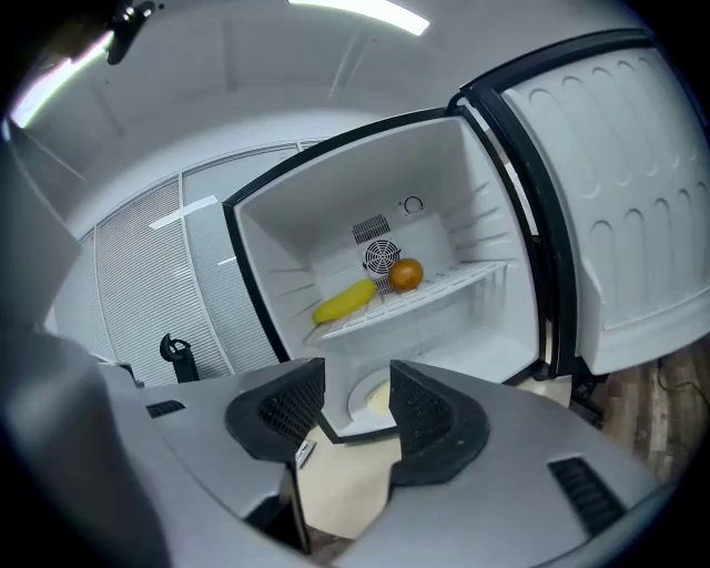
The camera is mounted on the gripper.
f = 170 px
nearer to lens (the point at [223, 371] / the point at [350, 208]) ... The point at [350, 208].
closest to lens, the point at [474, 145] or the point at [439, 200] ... The point at [474, 145].
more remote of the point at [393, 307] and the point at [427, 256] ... The point at [427, 256].
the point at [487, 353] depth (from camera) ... 25.8 cm.
